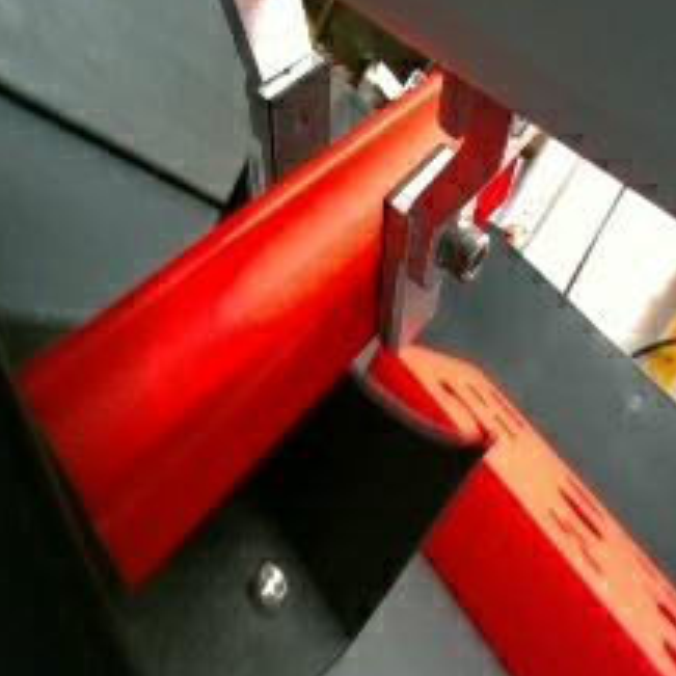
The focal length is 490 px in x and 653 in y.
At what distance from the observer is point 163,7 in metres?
0.382

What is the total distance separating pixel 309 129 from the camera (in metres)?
0.147

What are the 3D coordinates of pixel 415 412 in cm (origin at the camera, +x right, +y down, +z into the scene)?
(4.1, 3.0, 25.6)

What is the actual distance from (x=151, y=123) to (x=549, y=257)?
0.495 meters

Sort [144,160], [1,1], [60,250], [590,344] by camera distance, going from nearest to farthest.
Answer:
[60,250] < [1,1] < [144,160] < [590,344]

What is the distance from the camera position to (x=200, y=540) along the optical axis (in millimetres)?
140

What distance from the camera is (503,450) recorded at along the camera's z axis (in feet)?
0.920

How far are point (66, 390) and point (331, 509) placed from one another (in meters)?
0.093

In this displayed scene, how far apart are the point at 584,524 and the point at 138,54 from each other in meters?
0.386

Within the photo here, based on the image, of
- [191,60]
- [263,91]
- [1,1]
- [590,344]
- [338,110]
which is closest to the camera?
[263,91]

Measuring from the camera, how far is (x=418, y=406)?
0.838ft

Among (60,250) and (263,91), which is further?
(60,250)

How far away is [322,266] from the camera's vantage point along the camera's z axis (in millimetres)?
117

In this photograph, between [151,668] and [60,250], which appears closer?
[151,668]

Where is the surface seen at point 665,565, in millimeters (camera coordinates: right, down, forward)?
(313, 164, 465)

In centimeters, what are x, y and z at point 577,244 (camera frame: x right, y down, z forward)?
(30.4, -8.9, 62.4)

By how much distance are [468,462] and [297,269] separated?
6.7 centimetres

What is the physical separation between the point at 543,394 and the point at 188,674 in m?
0.494

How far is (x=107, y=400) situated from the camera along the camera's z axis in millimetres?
90

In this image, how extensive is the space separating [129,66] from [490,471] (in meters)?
0.315

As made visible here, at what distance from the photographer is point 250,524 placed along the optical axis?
0.160m

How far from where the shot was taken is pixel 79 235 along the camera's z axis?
0.748ft

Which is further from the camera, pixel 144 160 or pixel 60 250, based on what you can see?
pixel 144 160
